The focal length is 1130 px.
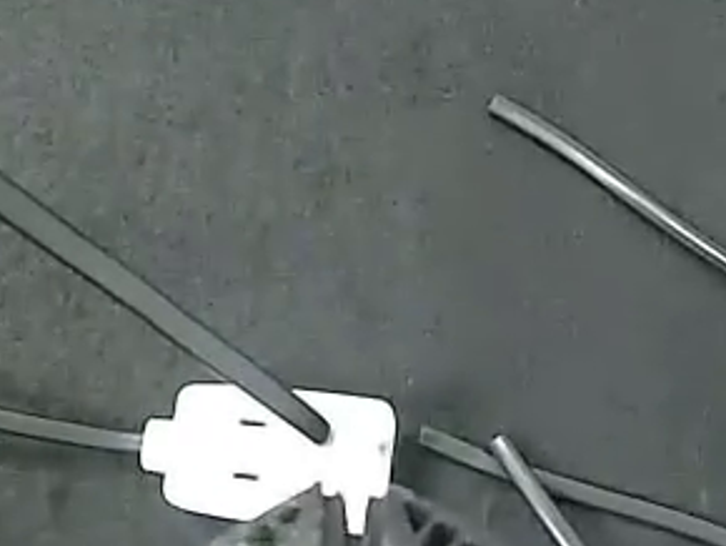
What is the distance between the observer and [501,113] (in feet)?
0.93

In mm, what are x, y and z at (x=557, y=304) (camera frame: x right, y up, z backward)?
(47, -7, -273)

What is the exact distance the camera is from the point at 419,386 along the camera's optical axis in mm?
269

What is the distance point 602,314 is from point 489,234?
0.110ft

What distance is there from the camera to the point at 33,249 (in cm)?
28.1

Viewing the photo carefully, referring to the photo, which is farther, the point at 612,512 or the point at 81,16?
the point at 81,16

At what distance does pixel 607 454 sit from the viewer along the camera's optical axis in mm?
262

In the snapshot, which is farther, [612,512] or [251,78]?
[251,78]

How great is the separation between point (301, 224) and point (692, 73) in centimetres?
10.5

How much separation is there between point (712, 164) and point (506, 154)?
51 millimetres

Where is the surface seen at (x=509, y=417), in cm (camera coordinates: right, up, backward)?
(3.5, -3.4, -26.6)

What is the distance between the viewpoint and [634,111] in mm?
285

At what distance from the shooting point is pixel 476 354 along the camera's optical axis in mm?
270

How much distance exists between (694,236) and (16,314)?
16.4 centimetres

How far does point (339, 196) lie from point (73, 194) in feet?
0.21

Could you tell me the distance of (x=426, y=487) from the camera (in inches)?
10.27

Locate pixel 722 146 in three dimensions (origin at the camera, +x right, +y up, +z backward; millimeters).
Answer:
(89, 31, -282)

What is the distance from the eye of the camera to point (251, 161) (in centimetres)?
28.5

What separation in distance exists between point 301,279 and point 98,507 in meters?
0.07

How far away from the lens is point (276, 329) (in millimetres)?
274
